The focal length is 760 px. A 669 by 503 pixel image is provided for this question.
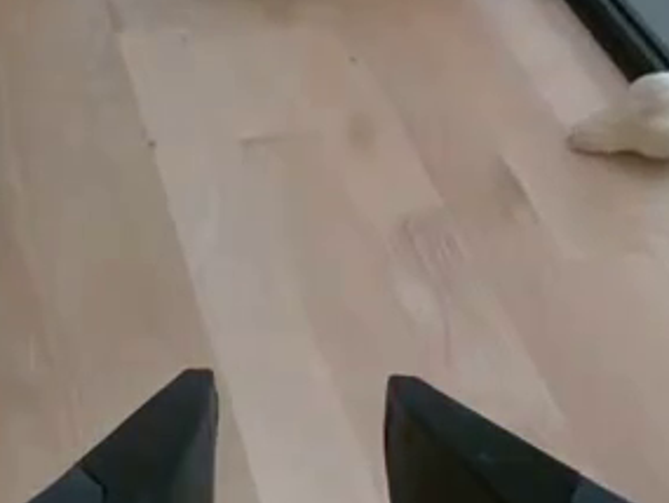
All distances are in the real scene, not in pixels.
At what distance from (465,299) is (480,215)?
0.055 meters

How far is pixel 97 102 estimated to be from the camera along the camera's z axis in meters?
0.403

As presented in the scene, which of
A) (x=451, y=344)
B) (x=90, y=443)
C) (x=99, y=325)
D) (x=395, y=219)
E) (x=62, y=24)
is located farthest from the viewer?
(x=62, y=24)

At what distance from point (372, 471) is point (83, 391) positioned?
12.4 centimetres

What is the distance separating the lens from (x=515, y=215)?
1.356ft

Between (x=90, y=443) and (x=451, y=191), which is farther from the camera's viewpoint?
(x=451, y=191)

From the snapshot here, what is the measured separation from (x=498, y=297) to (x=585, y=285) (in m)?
0.047

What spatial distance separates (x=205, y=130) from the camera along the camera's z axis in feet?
1.330

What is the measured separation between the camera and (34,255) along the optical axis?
0.338 metres

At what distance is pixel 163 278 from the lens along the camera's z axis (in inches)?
13.63

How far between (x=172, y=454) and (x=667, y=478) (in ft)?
1.044

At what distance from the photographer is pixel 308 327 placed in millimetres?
347

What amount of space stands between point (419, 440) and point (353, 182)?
0.319 m

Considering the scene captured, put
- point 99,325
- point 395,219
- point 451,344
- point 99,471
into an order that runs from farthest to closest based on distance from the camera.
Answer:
point 395,219, point 451,344, point 99,325, point 99,471

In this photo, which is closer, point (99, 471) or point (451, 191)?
point (99, 471)

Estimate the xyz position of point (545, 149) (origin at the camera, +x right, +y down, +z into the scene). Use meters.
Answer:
(0.117, -0.057, 0.449)

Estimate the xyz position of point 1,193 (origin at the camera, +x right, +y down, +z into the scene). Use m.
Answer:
(-0.163, -0.028, 0.355)

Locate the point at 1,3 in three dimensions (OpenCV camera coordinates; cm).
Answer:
(-20.0, -14.9, 43.5)

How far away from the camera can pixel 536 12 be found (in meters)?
0.525

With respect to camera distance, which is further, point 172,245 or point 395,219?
point 395,219

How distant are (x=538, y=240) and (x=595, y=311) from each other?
0.149 ft

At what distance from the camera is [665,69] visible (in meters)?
0.483

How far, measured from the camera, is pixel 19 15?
43.1 cm
